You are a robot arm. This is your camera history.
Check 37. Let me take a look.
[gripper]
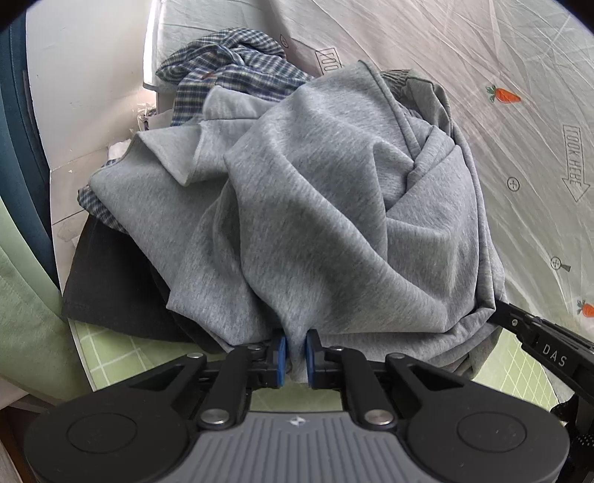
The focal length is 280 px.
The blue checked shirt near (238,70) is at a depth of 19.9 cm.
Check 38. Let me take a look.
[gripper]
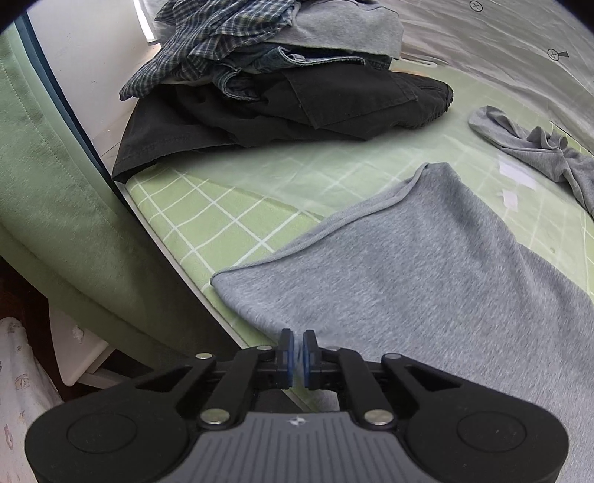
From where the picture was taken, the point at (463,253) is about 21.0 cm away.
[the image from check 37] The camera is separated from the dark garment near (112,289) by 24.6 cm.
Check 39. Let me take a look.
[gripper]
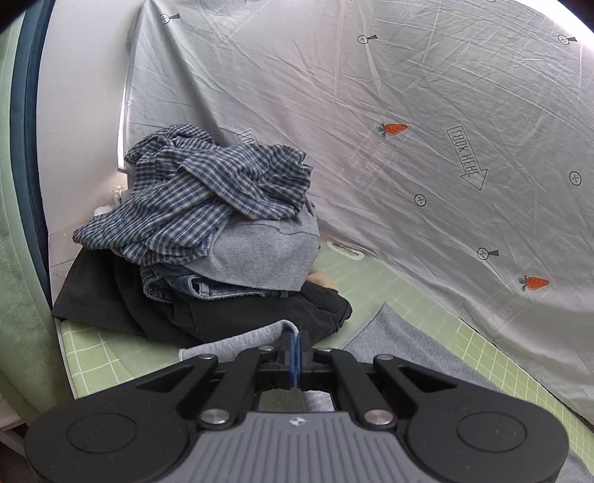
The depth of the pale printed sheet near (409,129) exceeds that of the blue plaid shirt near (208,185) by 22.6 cm.
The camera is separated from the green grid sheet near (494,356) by 50.4 cm.
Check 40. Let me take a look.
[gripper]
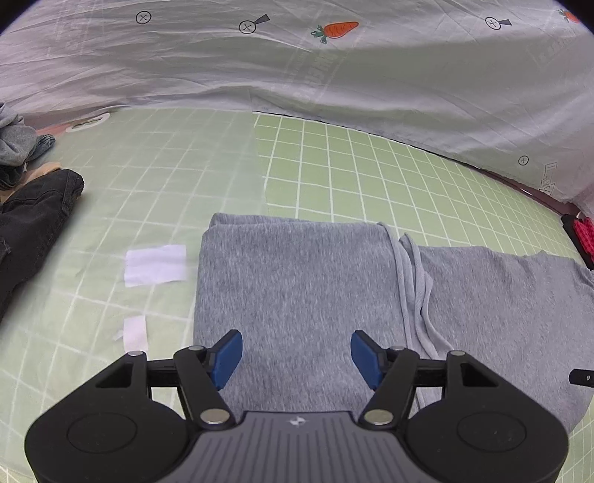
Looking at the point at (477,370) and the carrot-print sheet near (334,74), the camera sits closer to the point at (477,370).
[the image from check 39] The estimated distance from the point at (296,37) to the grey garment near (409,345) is 75.7 cm.
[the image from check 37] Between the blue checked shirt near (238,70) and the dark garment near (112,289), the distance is 25.0 cm.
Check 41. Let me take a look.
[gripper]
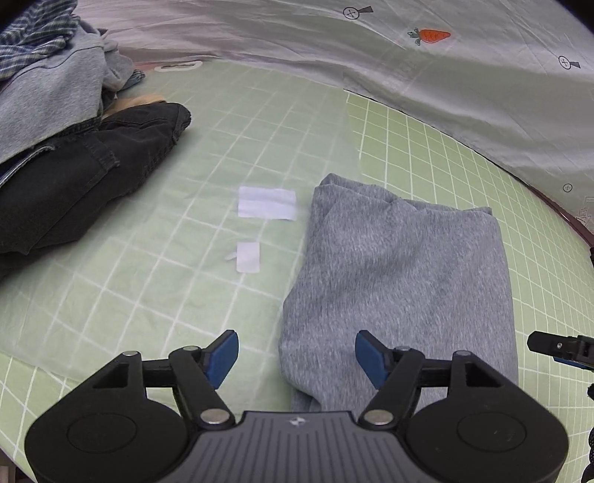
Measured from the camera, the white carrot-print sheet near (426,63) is 36.9 cm away.
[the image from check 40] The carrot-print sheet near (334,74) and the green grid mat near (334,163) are 19.4 cm apart.
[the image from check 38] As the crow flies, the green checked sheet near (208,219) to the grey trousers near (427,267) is 21.1 cm.
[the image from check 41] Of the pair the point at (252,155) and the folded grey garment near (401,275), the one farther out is the point at (252,155).
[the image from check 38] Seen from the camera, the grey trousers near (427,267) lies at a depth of 21.2 cm.
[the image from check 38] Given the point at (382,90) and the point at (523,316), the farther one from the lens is the point at (382,90).
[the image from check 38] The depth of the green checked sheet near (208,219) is 26.9 cm.
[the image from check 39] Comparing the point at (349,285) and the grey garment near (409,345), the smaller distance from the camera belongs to the grey garment near (409,345).
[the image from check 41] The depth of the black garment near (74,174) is 18.5 cm.
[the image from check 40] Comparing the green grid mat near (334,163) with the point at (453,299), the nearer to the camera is the point at (453,299).
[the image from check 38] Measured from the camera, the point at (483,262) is 20.5 cm away.
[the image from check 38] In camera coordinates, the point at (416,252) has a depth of 22.0 cm.
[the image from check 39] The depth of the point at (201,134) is 51.4 cm.
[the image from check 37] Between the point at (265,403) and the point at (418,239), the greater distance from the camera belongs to the point at (265,403).
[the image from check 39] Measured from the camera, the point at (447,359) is 46.3 cm away.
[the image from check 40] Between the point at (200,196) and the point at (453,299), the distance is 29.5 cm.
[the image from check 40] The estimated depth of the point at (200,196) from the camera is 29.1 cm.
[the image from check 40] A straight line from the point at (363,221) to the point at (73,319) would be 31.9 cm long.
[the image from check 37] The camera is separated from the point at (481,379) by 39.0 cm.
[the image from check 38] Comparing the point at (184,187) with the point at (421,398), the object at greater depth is the point at (184,187).
